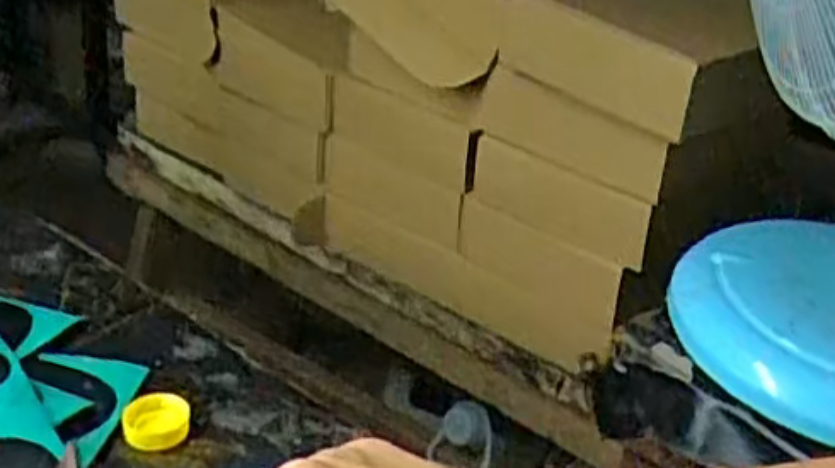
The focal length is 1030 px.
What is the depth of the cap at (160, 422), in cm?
50.7
